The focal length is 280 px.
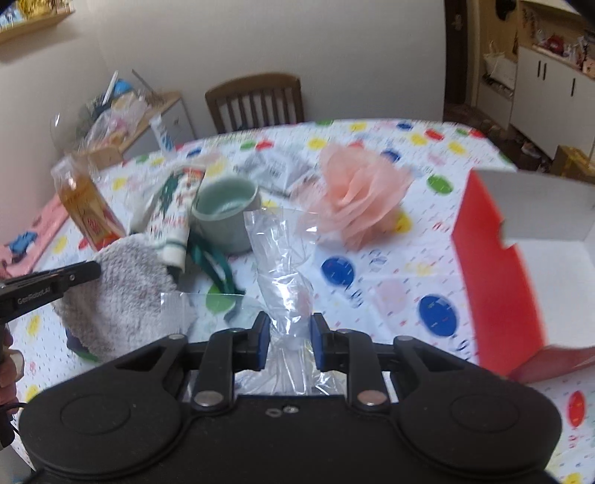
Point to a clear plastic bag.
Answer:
(283, 257)

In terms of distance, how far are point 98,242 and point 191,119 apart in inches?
41.10

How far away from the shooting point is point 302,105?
115.8cm

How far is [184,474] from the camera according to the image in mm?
34

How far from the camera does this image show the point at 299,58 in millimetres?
983

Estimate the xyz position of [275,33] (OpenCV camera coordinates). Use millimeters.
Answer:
(-69, -930, 894)

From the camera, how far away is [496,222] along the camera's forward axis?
7.73 inches

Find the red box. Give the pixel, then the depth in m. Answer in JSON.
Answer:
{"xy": [498, 268], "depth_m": 0.192}

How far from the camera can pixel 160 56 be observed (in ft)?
3.02

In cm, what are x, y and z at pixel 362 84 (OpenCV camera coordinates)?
(31.8, -77.0, 106.4)

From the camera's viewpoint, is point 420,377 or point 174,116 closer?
point 420,377

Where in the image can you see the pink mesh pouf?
[359, 194]

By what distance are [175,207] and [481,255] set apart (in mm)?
355

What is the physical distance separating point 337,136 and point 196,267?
394 millimetres

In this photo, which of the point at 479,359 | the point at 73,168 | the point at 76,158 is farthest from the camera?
the point at 76,158

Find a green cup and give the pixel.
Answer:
(227,212)

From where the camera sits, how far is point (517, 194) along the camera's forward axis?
24.6 cm

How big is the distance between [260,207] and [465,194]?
0.805 ft

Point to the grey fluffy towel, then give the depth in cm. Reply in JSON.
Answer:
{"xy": [123, 294], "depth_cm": 22.1}

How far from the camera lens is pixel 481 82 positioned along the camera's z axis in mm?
1934

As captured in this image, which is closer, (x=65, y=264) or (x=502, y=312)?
(x=502, y=312)

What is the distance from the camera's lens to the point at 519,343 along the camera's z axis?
144mm
